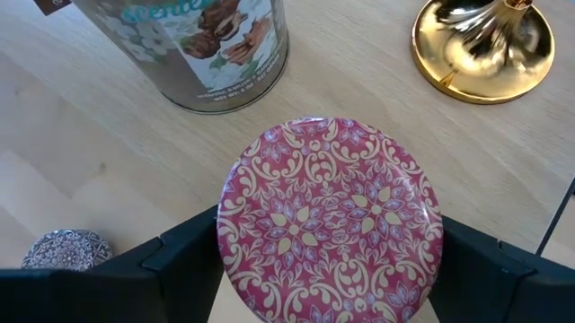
Input: How far is the gold holder at column 480, row 45 beyond the printed tin at column 207, row 45 as seen from the camera? Measure in millimetres.
Output: 36 mm
Input: How far is pixel column 305, row 58 from me, looking through this camera? Measure in millimetres.
Output: 157 mm
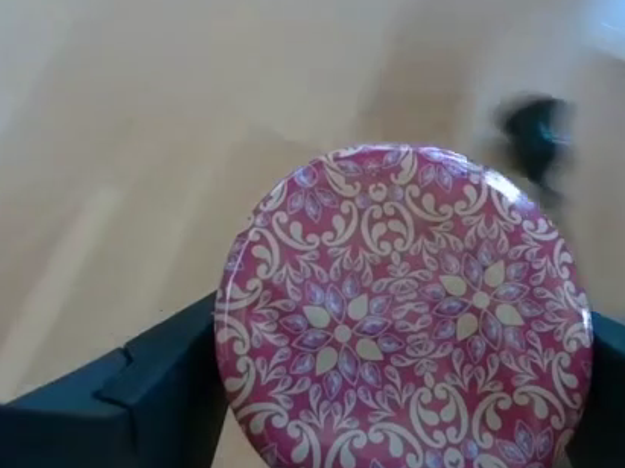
Input: How far is pixel column 572, row 14 from me, looking through this camera? Measure in millimetres.
Output: 275 mm
